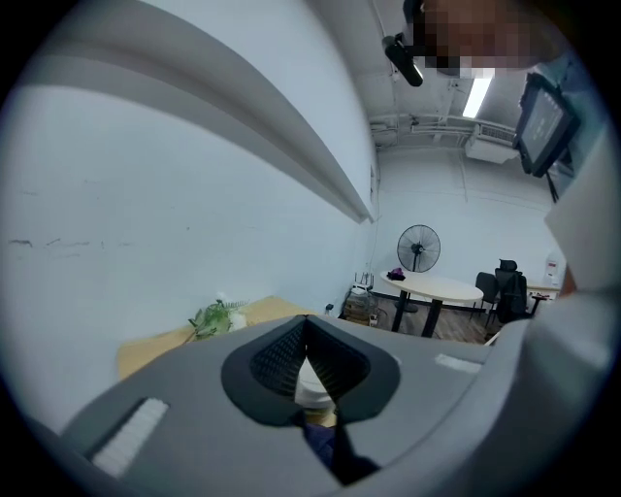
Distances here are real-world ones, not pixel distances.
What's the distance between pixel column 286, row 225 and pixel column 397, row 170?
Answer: Approximately 3.030 metres
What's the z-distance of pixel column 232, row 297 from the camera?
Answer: Approximately 0.478 metres
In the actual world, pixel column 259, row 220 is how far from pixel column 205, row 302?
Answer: Approximately 0.353 metres
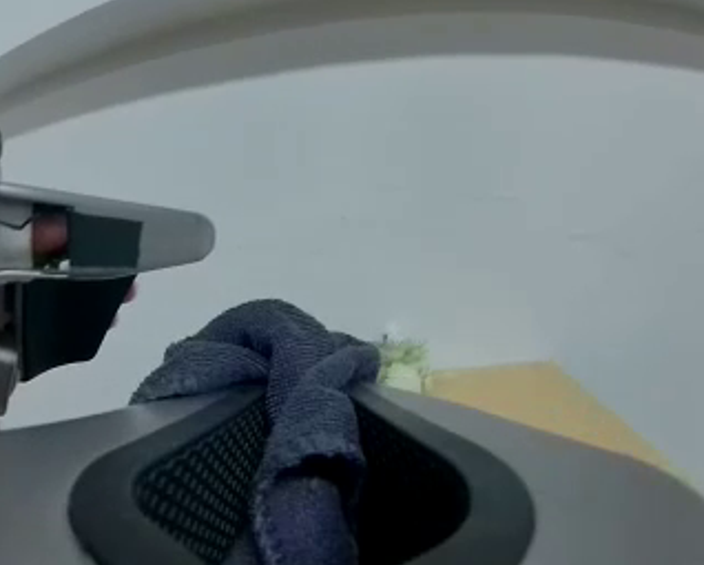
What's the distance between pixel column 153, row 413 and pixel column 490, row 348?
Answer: Approximately 0.608 metres
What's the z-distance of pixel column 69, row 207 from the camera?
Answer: Approximately 0.090 metres
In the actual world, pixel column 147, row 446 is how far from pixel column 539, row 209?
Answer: Approximately 0.649 metres
